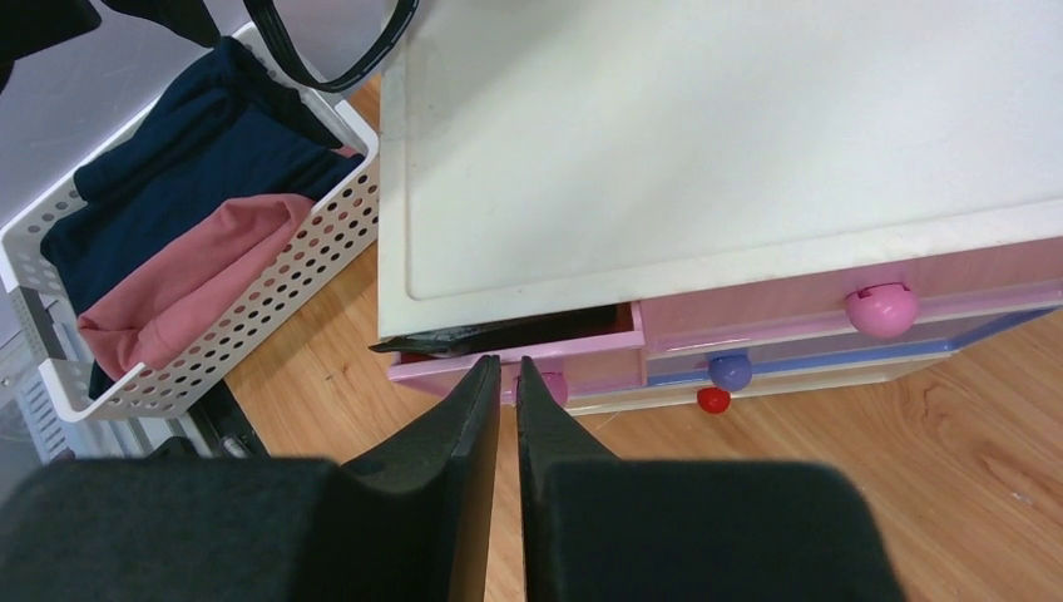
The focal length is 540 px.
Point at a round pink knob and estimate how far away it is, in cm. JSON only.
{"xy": [880, 306], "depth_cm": 16.2}
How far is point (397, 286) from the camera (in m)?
0.16
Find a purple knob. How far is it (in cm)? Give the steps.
Position in the image: (728, 369)
Opposite edges: (710, 373), (751, 373)
Size in pixels = 751 - 710 = 41 px
Actual size ≈ 1.8 cm
Depth = focal length · actual size / size in pixels = 540 · 1.8 / 41 = 23.7 cm
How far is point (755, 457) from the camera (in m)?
0.34
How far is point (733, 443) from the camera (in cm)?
34.7
